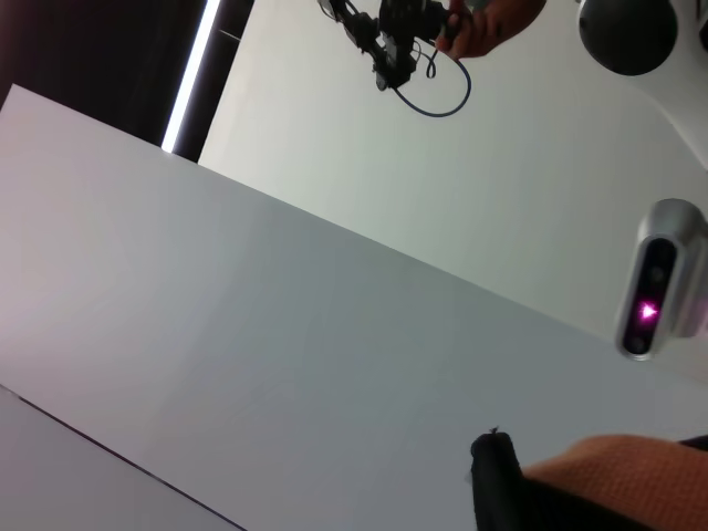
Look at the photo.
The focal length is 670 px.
- the spot at (523, 202) distance from viewpoint: 251 centimetres
- the spot at (247, 443) range from camera: 84 centimetres
- farther from camera (the spot at (216, 479) vs the spot at (189, 61)): the spot at (189, 61)
- depth at the spot at (339, 135): 289 centimetres
- 3D dist the spot at (256, 488) to the spot at (523, 202): 192 centimetres
- nearer of the spot at (256, 488) and the spot at (593, 322): the spot at (256, 488)
- measured distance the spot at (339, 135) to the spot at (216, 479): 222 centimetres
